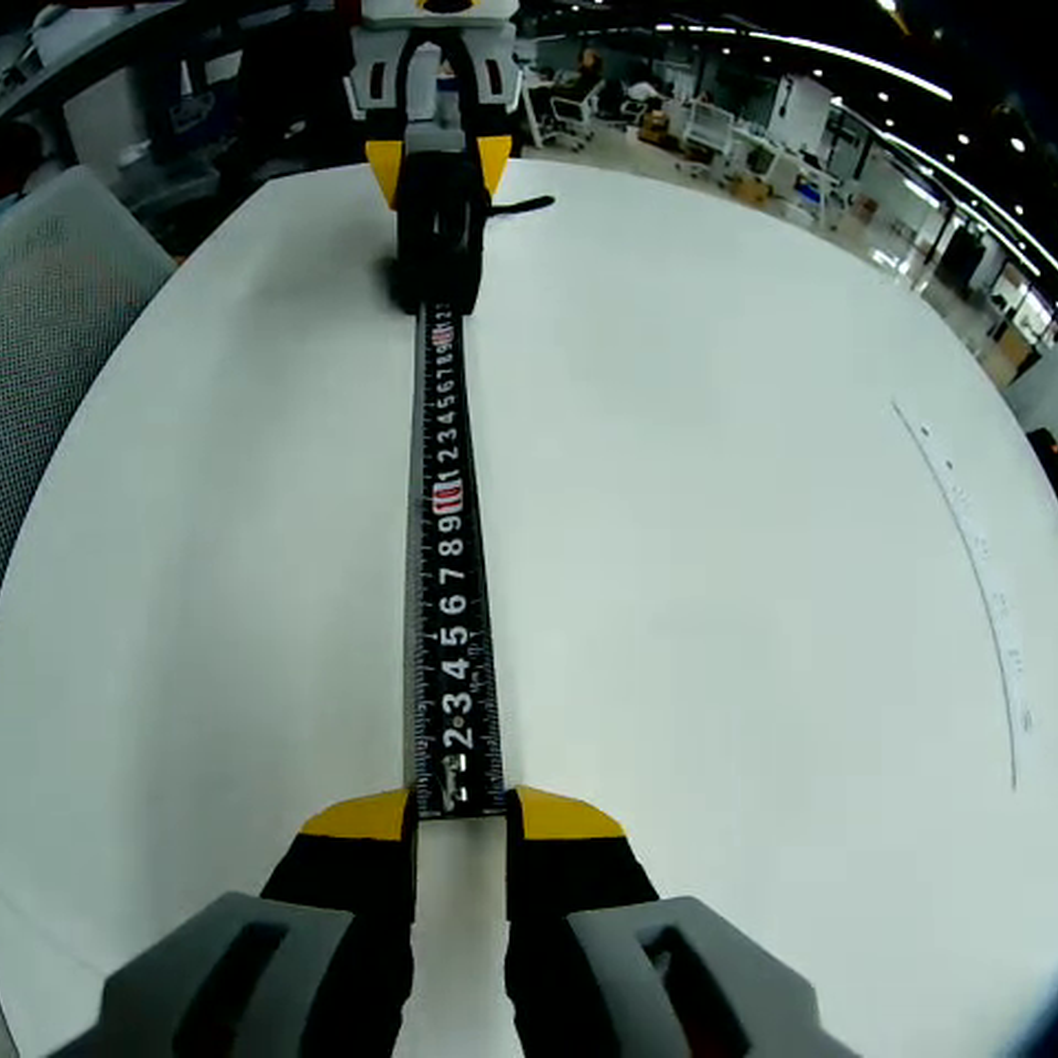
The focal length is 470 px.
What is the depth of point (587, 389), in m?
0.198
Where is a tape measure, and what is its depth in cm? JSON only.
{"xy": [455, 688], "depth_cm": 12.7}
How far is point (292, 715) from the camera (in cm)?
13.1
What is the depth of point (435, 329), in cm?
20.2
